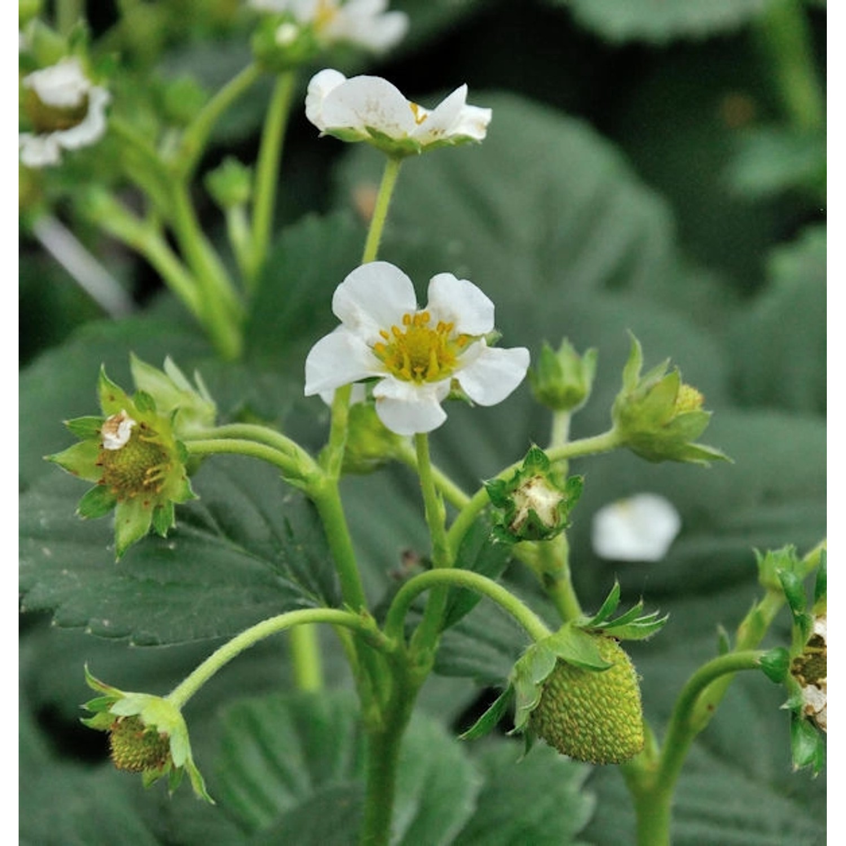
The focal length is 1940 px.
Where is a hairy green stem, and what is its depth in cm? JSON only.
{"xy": [267, 632], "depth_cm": 25.2}
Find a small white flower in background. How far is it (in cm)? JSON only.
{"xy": [412, 348], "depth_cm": 25.9}
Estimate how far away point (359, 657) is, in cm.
27.4
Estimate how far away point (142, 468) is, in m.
0.261
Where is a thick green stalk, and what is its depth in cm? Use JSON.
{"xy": [437, 551], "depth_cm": 26.2}
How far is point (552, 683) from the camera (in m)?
0.246
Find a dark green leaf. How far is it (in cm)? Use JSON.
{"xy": [180, 569], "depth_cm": 27.5}
